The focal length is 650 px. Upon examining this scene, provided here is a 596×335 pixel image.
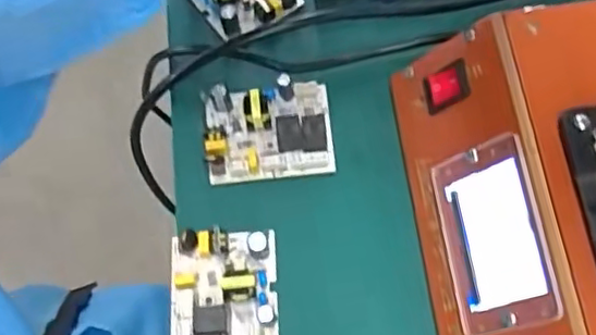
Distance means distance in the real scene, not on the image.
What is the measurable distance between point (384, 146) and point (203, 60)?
0.14 metres

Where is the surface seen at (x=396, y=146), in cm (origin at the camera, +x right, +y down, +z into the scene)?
(7.2, -1.5, 47.1)

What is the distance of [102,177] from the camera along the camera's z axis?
122.2 cm

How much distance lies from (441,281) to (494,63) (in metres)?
0.13

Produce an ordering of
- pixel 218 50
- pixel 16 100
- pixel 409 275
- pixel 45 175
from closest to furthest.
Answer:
pixel 16 100, pixel 218 50, pixel 409 275, pixel 45 175

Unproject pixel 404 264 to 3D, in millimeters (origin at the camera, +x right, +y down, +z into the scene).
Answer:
(84, 77, 507)

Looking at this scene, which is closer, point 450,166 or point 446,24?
point 450,166

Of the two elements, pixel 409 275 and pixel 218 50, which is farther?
pixel 409 275

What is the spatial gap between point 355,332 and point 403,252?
79 mm

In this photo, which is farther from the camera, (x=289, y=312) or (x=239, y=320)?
(x=289, y=312)

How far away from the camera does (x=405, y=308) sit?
1.683 ft

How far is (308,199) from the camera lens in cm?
50.2

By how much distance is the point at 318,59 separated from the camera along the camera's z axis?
0.44 metres

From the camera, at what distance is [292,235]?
518 mm

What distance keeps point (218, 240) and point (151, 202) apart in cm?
89.6

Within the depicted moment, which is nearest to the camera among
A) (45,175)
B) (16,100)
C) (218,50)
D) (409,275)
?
(16,100)

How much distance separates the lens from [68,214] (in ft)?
4.04

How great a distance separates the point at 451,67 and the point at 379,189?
134mm

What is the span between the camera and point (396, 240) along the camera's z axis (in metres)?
0.50

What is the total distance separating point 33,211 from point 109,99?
24.9 centimetres

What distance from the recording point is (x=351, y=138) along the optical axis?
0.47 m

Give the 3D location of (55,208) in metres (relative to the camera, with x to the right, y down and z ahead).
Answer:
(-0.439, 0.074, 1.223)

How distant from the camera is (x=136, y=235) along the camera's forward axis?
126.6cm
